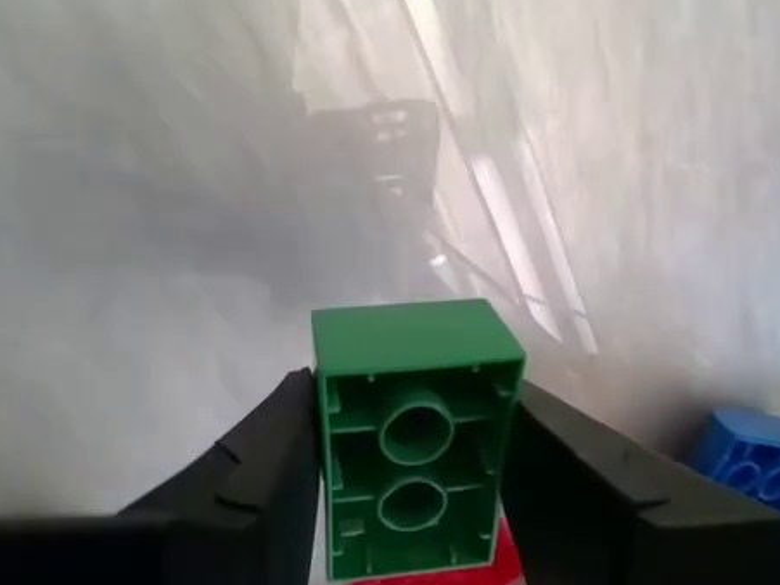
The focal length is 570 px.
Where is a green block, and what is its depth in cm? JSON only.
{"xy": [419, 362], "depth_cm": 8.5}
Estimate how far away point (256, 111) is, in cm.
11.8
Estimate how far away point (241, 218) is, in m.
0.13
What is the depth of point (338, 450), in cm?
9.5
